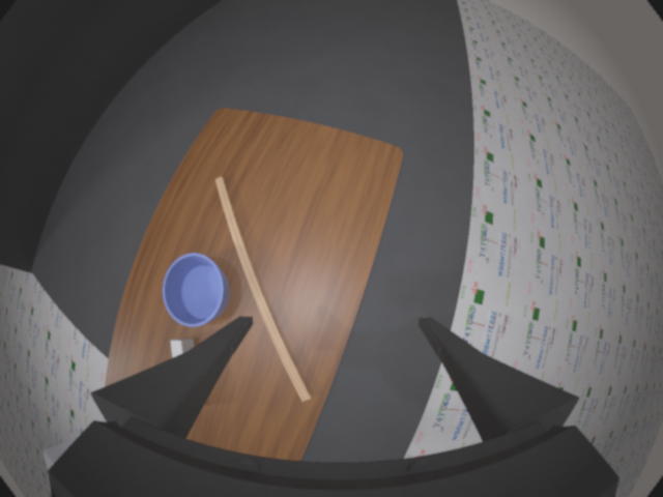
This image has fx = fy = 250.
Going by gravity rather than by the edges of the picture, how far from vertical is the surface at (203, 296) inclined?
90 deg
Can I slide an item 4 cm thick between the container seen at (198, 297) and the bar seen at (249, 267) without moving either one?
nope
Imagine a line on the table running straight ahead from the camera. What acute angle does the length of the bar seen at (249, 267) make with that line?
26 deg
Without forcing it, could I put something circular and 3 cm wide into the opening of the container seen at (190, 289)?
yep
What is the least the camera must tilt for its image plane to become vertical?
76 deg
